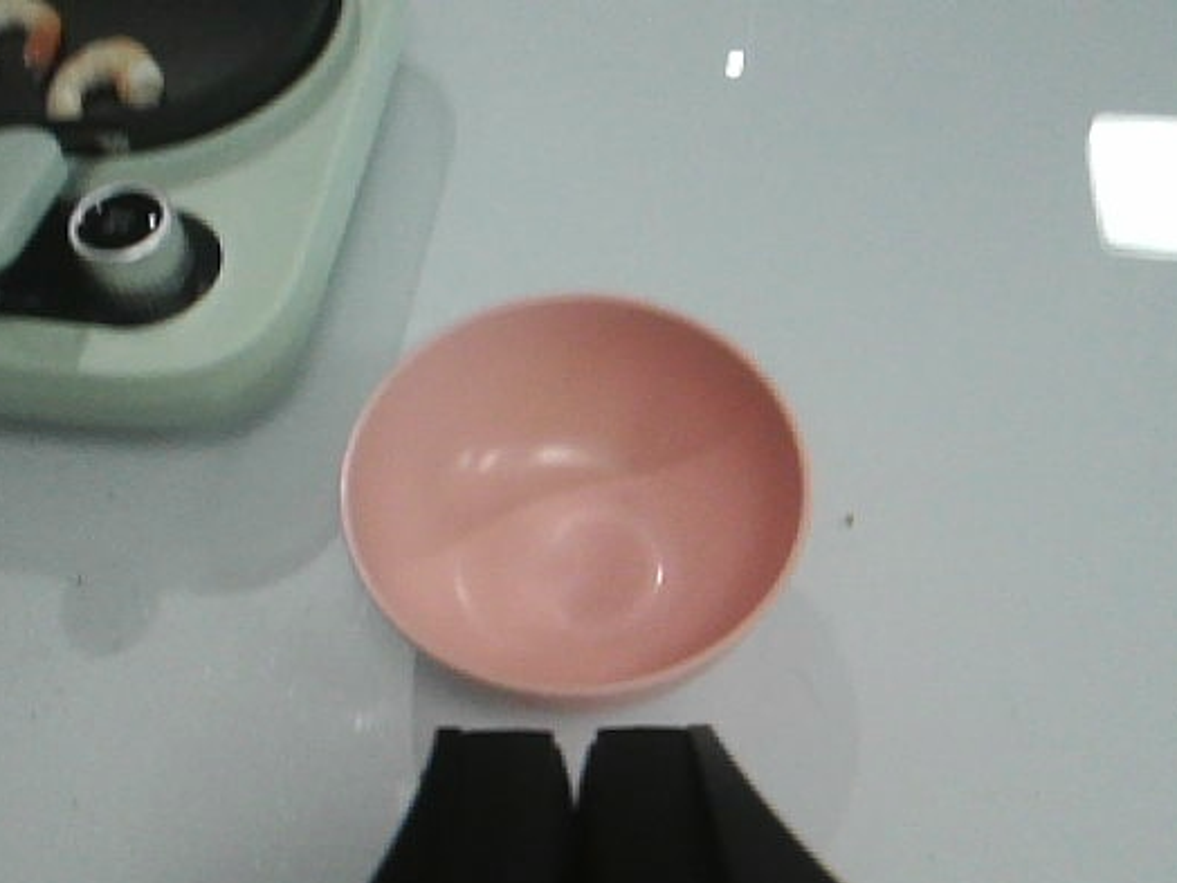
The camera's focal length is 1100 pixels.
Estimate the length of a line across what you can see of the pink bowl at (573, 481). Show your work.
Actual size ≈ 13.2 cm
Opposite edges: (342, 497), (807, 497)
Size in the image = 807 - 342 = 465 px
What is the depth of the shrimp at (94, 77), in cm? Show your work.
Actual size ≈ 4.0 cm
Opposite edges: (50, 85), (161, 67)
Size in the image = sqrt((161 - 50)^2 + (85 - 67)^2) = 112 px
Depth = focal length * actual size / size in the image = 1100 * 4.0 / 112 = 39.3 cm
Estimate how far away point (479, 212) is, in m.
0.458
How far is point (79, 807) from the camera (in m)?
0.329
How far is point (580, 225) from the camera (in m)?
0.452
